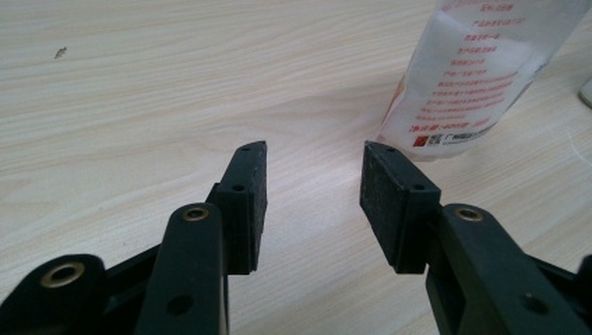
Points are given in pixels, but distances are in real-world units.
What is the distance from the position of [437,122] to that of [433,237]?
0.11 m

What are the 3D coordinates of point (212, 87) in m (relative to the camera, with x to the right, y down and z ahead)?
(-0.061, -0.060, 0.226)

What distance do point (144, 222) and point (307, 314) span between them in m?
0.10

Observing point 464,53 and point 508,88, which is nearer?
point 464,53

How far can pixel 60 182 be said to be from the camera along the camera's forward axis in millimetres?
166

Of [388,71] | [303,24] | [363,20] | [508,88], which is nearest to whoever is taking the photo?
[508,88]

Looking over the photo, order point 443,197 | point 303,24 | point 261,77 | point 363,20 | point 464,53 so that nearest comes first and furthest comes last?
point 464,53
point 443,197
point 261,77
point 303,24
point 363,20

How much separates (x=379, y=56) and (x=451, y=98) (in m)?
0.14

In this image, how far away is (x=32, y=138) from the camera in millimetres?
181

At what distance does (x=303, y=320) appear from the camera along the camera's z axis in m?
0.14

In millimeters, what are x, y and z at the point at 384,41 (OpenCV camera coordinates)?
(89, -125, 298)

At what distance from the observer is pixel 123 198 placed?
0.16 meters

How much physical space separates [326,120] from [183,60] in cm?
12.6

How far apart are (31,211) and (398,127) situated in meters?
0.20

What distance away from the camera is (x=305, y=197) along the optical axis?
0.581 ft

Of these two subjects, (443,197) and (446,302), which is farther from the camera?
(443,197)

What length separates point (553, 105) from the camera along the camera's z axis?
265mm

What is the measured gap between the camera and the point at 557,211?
192 millimetres

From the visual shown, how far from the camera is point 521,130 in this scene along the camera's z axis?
0.24 meters

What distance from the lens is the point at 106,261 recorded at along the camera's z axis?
14.3cm

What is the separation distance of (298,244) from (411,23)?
290mm

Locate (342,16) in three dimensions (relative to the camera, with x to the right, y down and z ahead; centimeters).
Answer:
(5.2, -16.1, 32.1)

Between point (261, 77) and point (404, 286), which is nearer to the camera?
point (404, 286)
